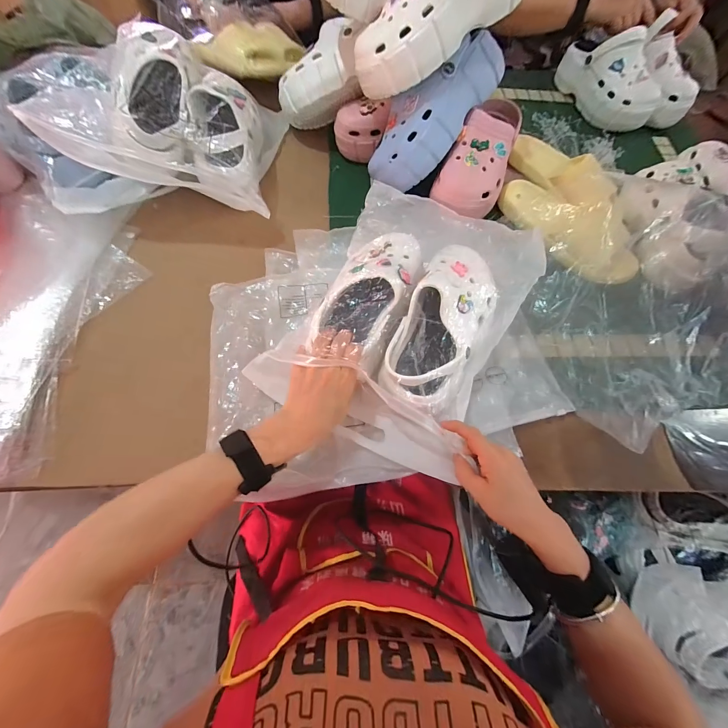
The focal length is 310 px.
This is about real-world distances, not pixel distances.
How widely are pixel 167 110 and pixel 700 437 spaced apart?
95.5 cm

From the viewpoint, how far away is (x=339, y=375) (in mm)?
337

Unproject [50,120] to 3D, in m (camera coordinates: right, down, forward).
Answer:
(-0.410, -0.318, 0.407)

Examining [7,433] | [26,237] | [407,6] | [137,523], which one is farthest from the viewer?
[26,237]

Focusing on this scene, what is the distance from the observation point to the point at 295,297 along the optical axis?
49.3cm

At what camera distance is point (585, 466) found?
1.428 feet

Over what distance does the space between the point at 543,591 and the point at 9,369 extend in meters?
0.683

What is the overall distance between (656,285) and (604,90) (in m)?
0.512

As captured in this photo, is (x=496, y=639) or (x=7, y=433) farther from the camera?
(x=496, y=639)

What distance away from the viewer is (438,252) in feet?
1.434

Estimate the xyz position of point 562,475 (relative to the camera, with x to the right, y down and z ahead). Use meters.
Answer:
(0.271, 0.152, 0.424)

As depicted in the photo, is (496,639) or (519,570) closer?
(519,570)

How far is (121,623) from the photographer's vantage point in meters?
0.885

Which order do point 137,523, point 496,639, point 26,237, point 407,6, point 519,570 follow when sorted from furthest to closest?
point 496,639
point 26,237
point 407,6
point 519,570
point 137,523

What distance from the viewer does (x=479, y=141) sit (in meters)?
0.512

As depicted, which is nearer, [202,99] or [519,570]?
[519,570]

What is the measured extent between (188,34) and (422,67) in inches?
23.51

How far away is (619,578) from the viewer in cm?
60.4

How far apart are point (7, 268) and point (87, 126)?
229 millimetres

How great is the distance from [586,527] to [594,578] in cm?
30.1

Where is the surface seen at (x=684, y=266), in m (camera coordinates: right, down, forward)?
(0.506, -0.153, 0.491)

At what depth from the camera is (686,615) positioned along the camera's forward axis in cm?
48.6

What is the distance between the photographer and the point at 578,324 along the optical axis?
49.2cm
